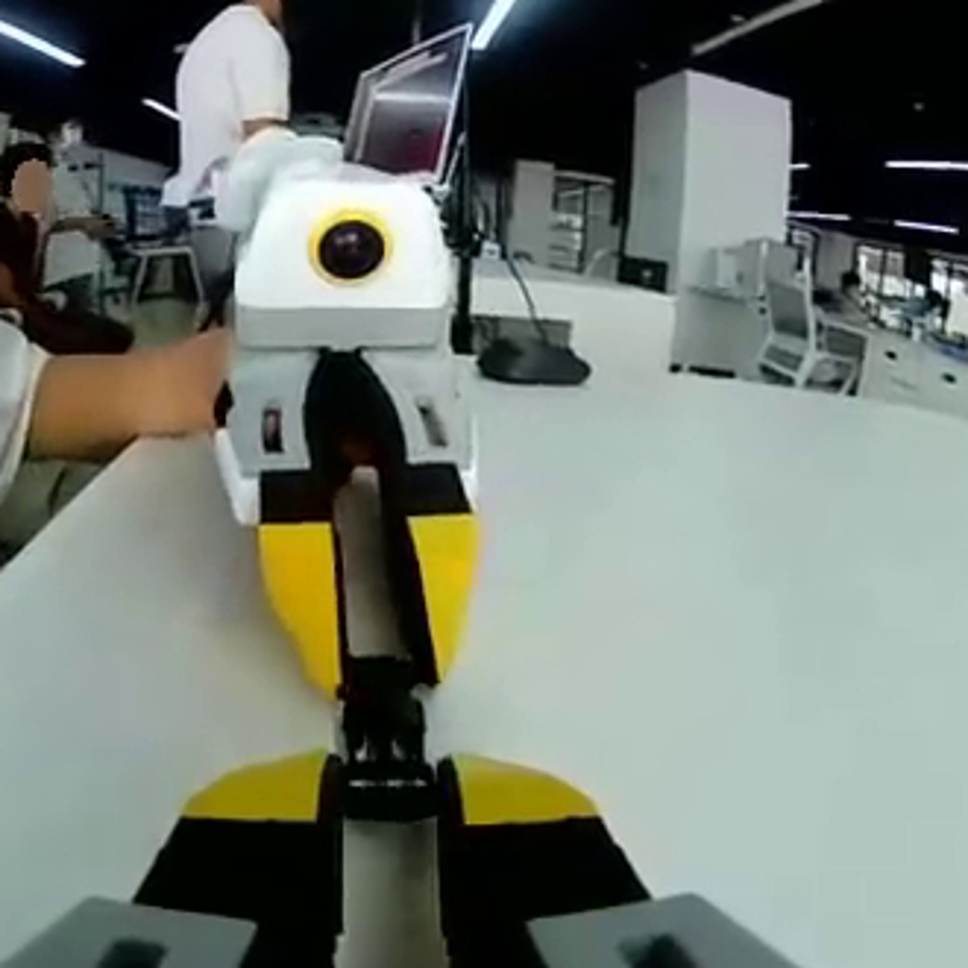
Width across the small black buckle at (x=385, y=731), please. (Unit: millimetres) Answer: 18 millimetres
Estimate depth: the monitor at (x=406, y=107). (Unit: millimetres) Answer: 792 millimetres
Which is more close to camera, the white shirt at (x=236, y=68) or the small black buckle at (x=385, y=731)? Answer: the small black buckle
